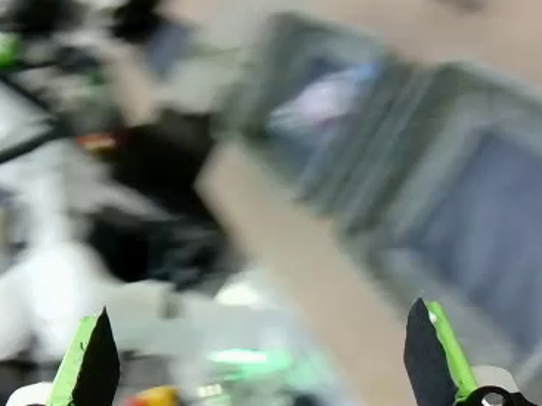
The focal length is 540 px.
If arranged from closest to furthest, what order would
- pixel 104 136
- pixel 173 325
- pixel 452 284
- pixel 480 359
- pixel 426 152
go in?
pixel 480 359 < pixel 452 284 < pixel 426 152 < pixel 173 325 < pixel 104 136

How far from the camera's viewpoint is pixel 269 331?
0.908 meters

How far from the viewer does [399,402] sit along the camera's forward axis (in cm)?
50.5

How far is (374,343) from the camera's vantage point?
559 millimetres

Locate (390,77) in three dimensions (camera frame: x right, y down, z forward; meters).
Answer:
(0.143, -0.147, 0.616)

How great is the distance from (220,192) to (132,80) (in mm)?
1261

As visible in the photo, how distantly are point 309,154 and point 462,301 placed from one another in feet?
1.114

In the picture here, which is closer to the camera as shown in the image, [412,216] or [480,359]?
[480,359]

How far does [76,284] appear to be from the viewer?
0.703 meters

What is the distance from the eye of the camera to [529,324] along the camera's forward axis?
424 mm

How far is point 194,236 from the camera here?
8.465 ft

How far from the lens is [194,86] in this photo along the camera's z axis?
2588mm

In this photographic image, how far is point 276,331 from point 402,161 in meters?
0.444

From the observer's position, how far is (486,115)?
20.98 inches

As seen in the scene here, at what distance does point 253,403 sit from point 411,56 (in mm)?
597

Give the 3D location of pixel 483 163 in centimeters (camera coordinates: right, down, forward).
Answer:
(21.8, -3.9, 52.2)

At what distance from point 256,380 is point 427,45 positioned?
0.592 m

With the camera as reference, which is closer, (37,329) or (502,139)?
(502,139)

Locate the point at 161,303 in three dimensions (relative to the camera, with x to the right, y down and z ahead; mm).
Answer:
(-168, 157, 815)

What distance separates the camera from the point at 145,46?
2.027 m

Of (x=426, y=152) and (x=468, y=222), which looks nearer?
(x=468, y=222)

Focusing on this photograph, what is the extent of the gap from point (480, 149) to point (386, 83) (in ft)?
0.483

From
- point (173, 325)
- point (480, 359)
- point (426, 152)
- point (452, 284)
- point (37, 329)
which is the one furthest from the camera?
point (173, 325)
